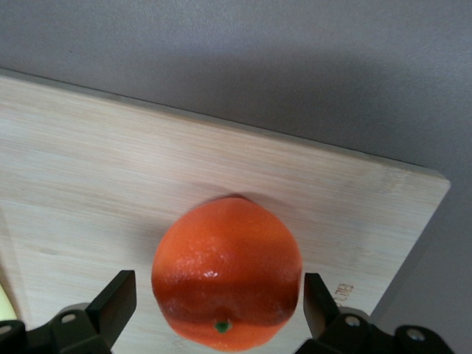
To pick up the orange, how wide is it across (cm)? Spell it out.
seven centimetres
How far is the orange from where the picture was taken (cm)? Spell it out.
twelve centimetres
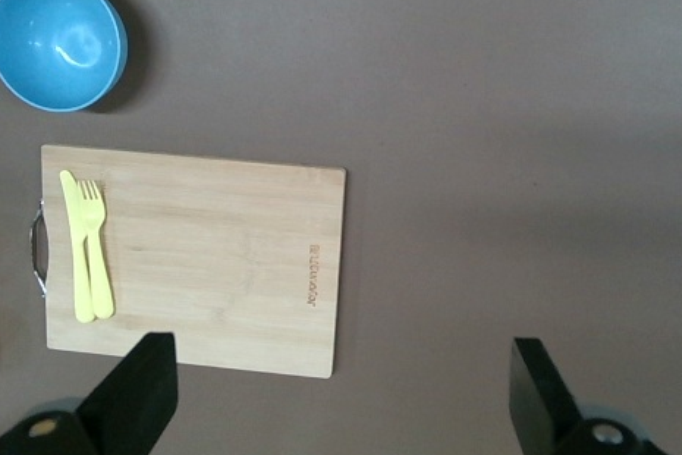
To pick up the board, how wide is it across (cm)? Spell it out.
thirty-two centimetres
How far is the board from where the picture was taken (cm)? Spell it out.
sixty-two centimetres
